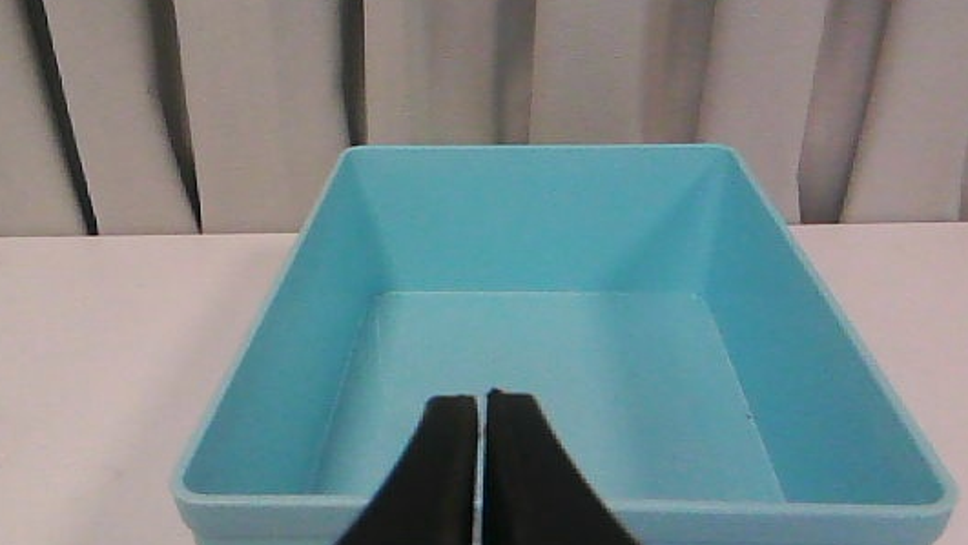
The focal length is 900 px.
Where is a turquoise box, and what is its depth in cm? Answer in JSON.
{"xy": [538, 217], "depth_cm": 56.2}
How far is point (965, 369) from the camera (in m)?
0.519
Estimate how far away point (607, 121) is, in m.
0.642
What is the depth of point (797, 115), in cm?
63.8
